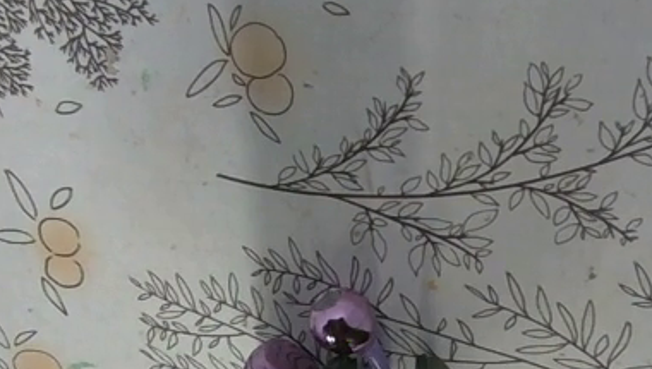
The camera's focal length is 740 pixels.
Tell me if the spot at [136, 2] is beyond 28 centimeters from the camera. No
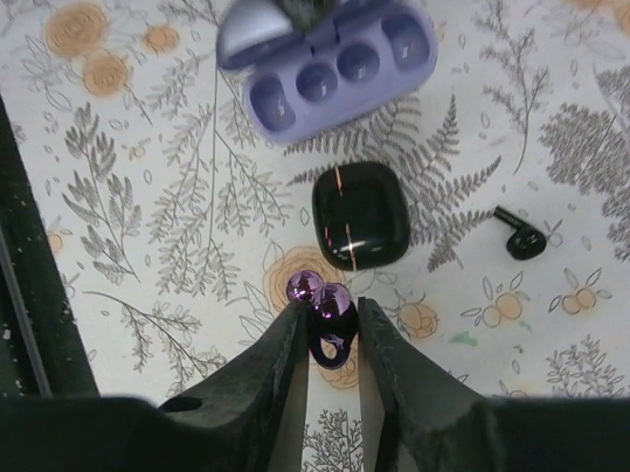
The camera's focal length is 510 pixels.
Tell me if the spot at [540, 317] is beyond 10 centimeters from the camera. Yes
